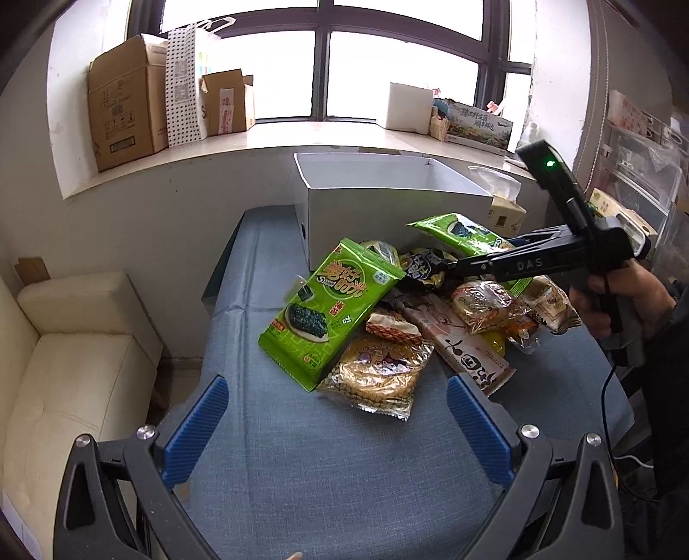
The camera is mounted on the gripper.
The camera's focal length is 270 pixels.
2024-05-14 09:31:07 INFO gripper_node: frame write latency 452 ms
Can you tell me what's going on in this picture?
Someone is holding a black gripper device over a pile of packaged snacks on a cloth-covered table, with an open box behind them and a window in the background.

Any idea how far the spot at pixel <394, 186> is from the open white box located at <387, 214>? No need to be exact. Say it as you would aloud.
twenty-three centimetres

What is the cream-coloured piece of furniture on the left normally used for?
Sitting on

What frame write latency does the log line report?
452 ms

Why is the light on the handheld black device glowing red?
It isn't red; the light is green.

